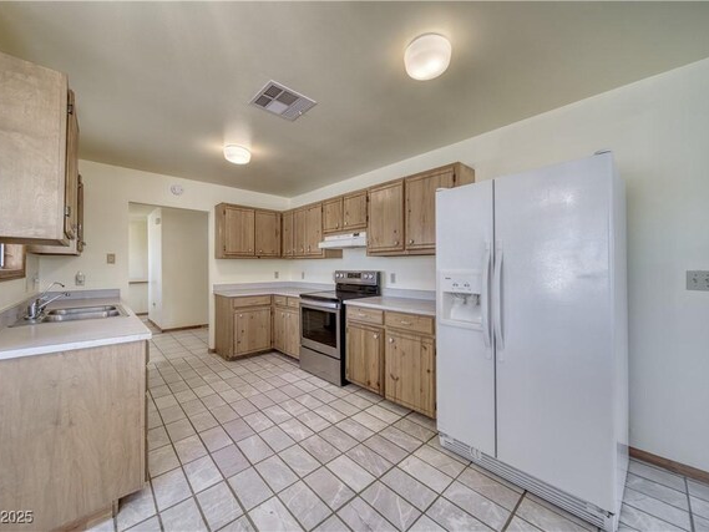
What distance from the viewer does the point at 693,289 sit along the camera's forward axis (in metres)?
1.76

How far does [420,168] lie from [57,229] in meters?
3.02

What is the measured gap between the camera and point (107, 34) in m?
1.62

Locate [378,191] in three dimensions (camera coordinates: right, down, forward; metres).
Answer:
(0.27, -0.83, 3.18)

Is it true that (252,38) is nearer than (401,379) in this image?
Yes

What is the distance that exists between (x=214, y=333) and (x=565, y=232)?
4.49m

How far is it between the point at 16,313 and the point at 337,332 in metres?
2.56

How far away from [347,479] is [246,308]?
2.82 meters

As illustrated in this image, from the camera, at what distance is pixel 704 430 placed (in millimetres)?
1721

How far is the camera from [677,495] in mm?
1621

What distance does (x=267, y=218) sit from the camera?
470 centimetres

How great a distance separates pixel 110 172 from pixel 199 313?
3204 mm

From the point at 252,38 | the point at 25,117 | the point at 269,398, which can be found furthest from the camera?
the point at 269,398

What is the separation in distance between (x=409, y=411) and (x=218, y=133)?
3171mm

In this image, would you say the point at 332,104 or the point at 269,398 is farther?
the point at 269,398

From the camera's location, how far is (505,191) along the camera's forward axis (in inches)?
69.3

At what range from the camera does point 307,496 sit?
5.45 feet

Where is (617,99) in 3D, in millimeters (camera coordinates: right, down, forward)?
(1902, -1205, 2018)

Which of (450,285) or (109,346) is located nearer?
(109,346)

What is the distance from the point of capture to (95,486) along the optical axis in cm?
150

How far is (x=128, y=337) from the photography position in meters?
1.56

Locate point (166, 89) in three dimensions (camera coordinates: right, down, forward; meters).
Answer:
(-1.34, -1.27, 2.10)

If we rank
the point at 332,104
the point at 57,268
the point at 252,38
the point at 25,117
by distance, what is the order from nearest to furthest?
the point at 25,117 < the point at 252,38 < the point at 332,104 < the point at 57,268
